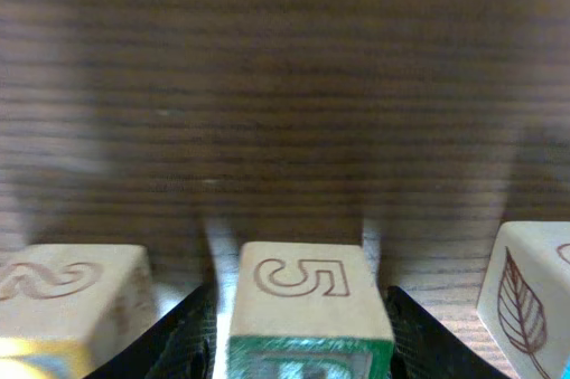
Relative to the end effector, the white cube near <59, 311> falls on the left.
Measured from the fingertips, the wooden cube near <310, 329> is 32 millimeters away.
